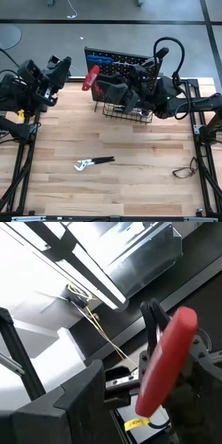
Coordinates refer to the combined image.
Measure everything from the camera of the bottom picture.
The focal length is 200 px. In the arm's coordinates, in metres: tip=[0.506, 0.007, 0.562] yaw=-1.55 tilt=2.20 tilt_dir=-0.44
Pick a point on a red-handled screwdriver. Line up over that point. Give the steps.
Red-handled screwdriver: pixel (167, 361)
Spot straight below the gripper: (152, 369)
Error right in the image ≈ 0.009 m
Error up in the image ≈ -0.004 m
Image right, in the arm's axes = (cos(yaw), sin(yaw)) = (cos(-1.55), sin(-1.55)) = (0.021, -1.000)
Image up, in the arm's axes = (-sin(yaw), cos(yaw)) = (1.000, 0.021)
Move = error right × image right + error up × image up = 0.009 × (0.021, -1.000) + (-0.004) × (1.000, 0.021) = (-0.004, -0.009) m
New position = tip + move = (0.506, 0.007) + (-0.004, -0.009) = (0.502, -0.002) m
Length of the move = √((-0.004)² + (-0.009)²) = 0.010 m
Lined up before moving (within 0.02 m)? 0.010 < 0.02, so yes
